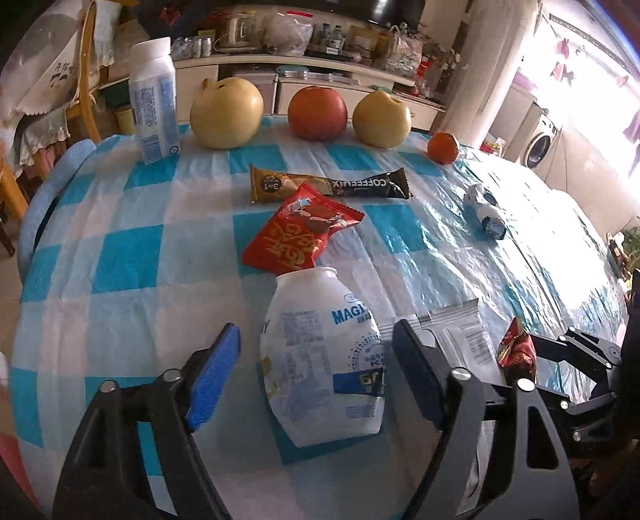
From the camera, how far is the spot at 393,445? 10.0 centimetres
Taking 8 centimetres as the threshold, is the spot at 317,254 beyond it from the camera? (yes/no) yes
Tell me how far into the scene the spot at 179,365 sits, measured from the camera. 10.6 centimetres
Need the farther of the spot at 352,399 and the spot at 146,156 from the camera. the spot at 146,156
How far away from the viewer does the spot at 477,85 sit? 103.9 centimetres
